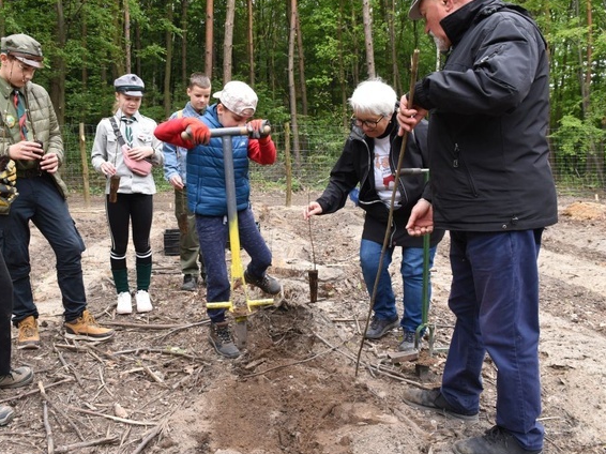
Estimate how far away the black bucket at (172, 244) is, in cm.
720.3
